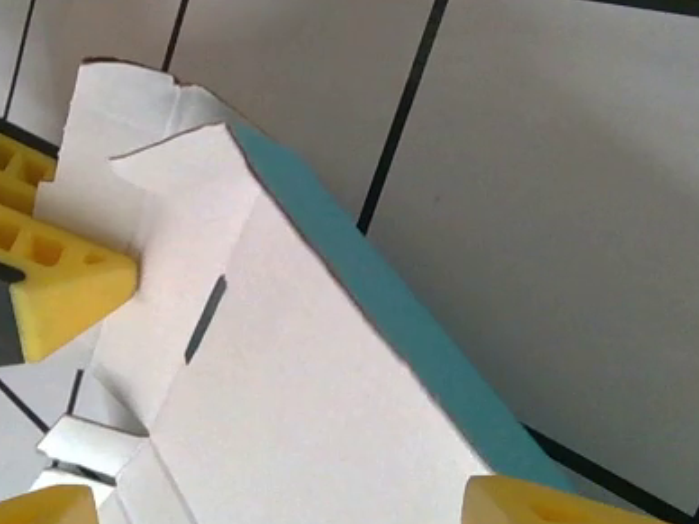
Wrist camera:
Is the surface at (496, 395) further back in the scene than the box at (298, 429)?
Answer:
no
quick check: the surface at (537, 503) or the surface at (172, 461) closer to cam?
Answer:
surface at (537, 503)
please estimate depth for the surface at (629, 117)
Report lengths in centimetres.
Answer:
16.3
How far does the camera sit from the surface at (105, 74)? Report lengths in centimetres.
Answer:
16.7
